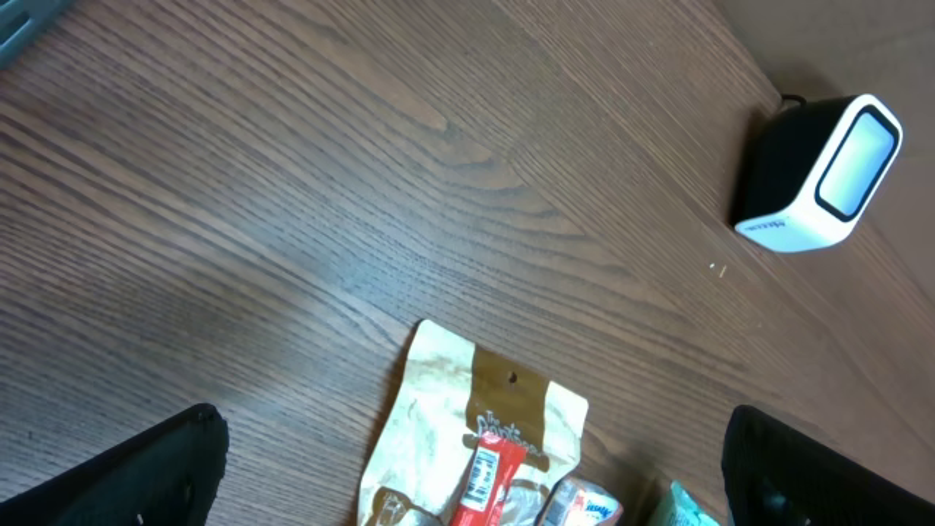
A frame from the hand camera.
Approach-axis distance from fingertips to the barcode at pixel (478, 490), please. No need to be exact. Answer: 11 centimeters or so.
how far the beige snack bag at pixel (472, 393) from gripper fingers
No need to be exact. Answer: Roughly 20 centimeters.
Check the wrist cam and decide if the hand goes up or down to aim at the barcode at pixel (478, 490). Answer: Down.
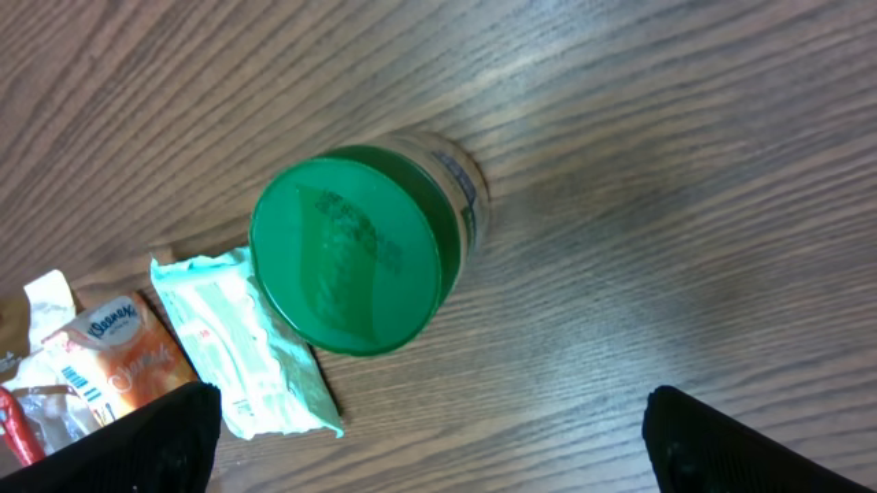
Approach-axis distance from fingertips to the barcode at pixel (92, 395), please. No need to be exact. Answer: 12 centimeters or so.
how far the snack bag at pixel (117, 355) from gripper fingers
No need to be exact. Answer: Roughly 24 centimeters.
